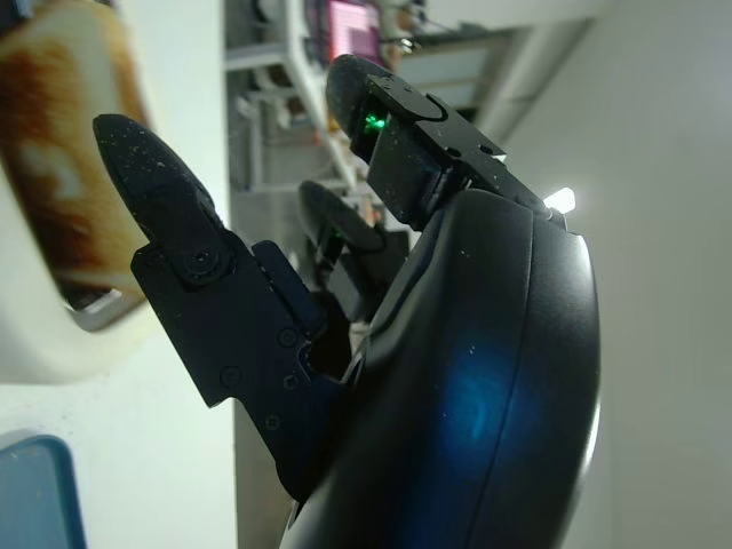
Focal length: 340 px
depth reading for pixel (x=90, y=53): 0.4ft
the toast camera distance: 0.4ft
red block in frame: no
